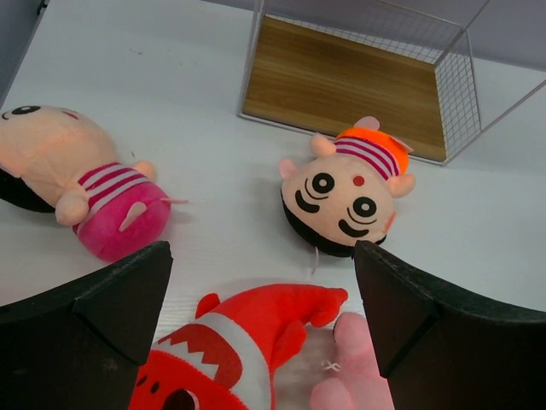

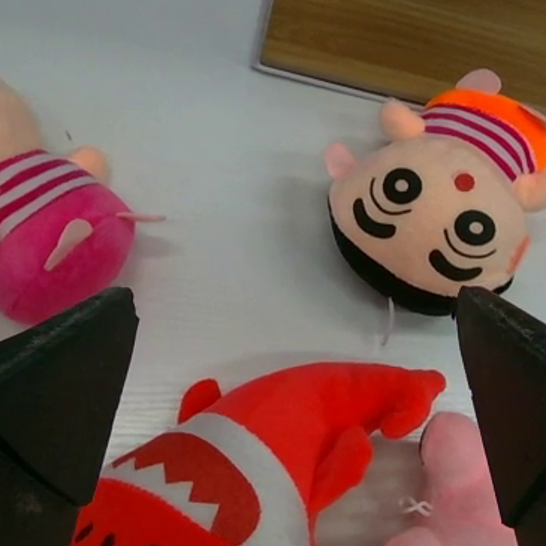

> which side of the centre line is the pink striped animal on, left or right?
left
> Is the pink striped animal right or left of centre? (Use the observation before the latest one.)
left
